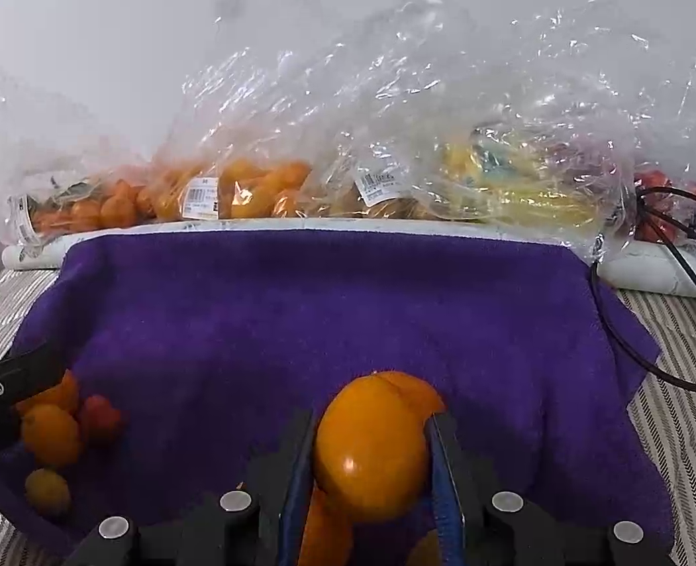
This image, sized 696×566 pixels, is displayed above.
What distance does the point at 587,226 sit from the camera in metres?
0.206

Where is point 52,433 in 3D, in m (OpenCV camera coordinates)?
(-0.140, 0.065, 0.144)

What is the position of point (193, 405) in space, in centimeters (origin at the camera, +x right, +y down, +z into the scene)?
(-7.9, 6.0, 18.8)

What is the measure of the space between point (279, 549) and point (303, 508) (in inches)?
0.84

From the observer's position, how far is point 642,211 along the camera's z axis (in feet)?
0.696

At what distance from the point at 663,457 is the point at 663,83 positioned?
278 mm

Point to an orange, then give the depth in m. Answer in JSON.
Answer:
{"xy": [370, 451], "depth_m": 0.093}

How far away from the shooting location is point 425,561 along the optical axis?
102 mm

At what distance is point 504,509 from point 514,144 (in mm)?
236

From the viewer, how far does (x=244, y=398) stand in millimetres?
189

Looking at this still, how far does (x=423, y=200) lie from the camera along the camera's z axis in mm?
251

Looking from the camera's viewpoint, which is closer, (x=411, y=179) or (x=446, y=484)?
(x=446, y=484)

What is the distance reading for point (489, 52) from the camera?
0.822 ft

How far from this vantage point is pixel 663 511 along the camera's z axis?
0.266ft

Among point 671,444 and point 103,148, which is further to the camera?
point 103,148

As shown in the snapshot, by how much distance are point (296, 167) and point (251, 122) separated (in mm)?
58

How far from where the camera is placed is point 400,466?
3.62 inches

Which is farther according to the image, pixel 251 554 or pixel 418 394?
pixel 418 394

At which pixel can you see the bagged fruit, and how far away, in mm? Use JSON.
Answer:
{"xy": [231, 194], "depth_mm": 320}
